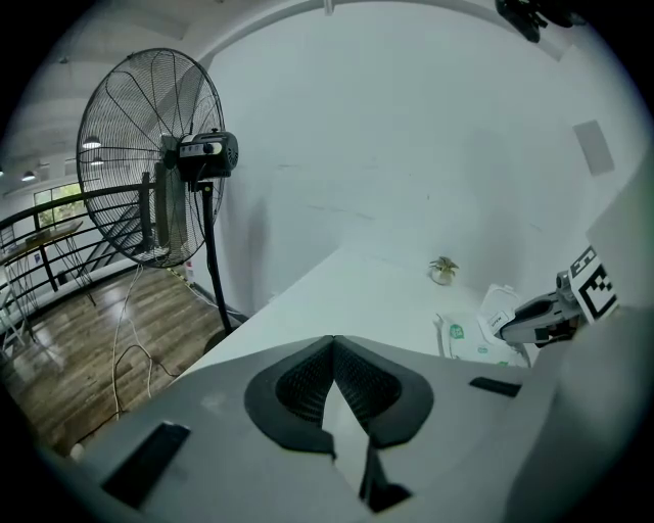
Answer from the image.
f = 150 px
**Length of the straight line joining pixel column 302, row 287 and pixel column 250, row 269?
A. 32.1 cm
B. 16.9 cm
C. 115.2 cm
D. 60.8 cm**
D

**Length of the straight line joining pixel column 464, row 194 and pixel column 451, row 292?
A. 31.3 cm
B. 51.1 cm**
A

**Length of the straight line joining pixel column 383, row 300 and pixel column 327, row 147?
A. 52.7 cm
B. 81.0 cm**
A

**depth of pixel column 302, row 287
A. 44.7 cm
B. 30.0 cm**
B

